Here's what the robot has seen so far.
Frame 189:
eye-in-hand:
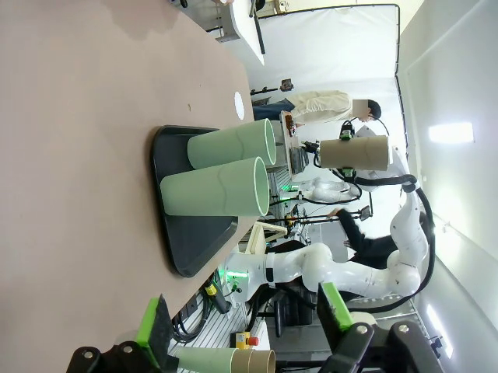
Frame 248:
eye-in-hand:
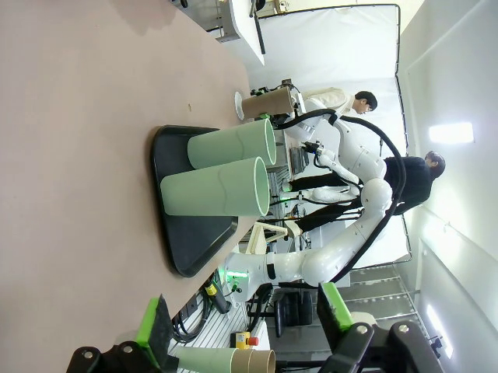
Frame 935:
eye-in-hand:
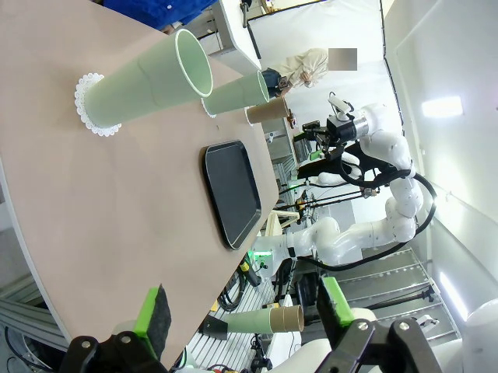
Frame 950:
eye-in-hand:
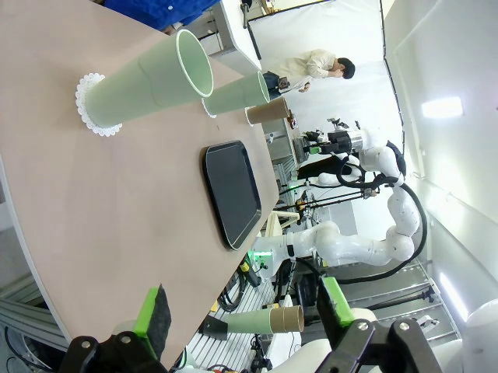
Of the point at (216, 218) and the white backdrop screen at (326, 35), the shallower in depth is the point at (216, 218).
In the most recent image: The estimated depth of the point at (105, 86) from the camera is 1.0 feet.
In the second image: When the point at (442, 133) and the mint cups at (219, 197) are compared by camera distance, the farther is the point at (442, 133).
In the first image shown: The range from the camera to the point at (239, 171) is 1.2 feet.
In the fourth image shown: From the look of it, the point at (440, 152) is 10.1 feet from the camera.
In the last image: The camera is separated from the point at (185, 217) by 1.7 feet.
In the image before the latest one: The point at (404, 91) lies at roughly 12.5 feet from the camera.
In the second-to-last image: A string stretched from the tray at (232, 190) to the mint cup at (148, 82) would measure 1.9 feet.
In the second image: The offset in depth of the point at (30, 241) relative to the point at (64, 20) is -0.1 feet.
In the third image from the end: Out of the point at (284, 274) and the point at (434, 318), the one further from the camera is the point at (434, 318).
